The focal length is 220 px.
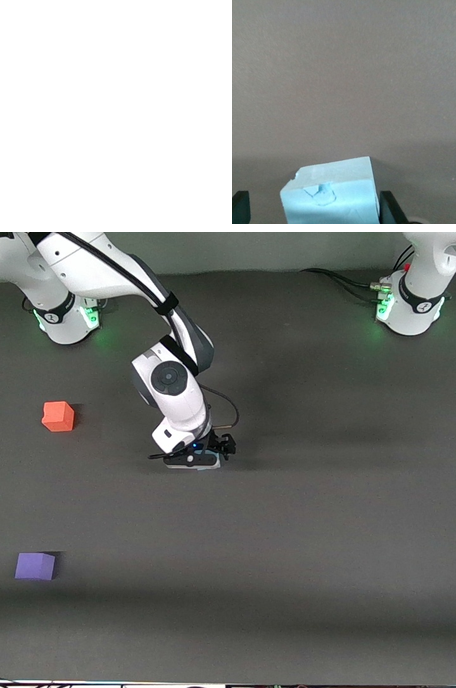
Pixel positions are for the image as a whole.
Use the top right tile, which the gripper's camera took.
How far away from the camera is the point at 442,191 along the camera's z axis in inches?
7.60

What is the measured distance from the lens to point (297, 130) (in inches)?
7.70

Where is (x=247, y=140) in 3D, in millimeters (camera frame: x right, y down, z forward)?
(-88, 26, 198)

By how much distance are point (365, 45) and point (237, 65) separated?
114mm

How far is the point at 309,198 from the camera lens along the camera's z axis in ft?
0.45

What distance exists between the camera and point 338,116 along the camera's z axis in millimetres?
194

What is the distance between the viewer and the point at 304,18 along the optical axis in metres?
0.19

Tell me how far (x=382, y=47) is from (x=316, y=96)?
68mm

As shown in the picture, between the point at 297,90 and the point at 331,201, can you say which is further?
the point at 297,90

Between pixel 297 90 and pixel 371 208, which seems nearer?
pixel 371 208

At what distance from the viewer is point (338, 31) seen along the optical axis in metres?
0.19

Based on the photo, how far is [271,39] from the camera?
193 millimetres

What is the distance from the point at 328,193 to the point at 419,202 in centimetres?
9.7

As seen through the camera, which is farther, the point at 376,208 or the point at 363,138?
the point at 363,138

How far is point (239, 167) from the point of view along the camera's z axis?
0.654ft

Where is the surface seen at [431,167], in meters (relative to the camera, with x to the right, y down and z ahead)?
(0.073, 0.047, 0.193)
